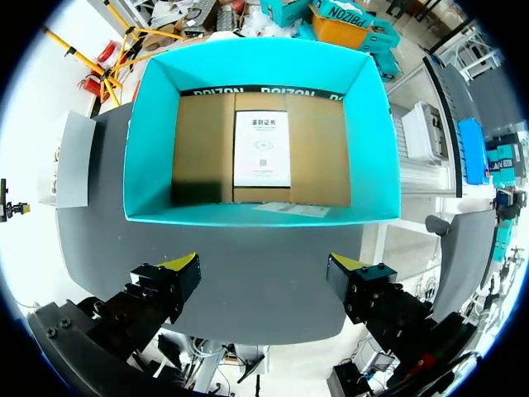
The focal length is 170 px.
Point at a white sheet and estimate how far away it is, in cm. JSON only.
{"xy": [260, 148], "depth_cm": 34.5}
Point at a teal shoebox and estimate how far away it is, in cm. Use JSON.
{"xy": [149, 132], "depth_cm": 24.1}
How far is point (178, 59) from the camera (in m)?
0.211
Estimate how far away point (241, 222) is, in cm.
19.5
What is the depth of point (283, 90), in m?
0.325
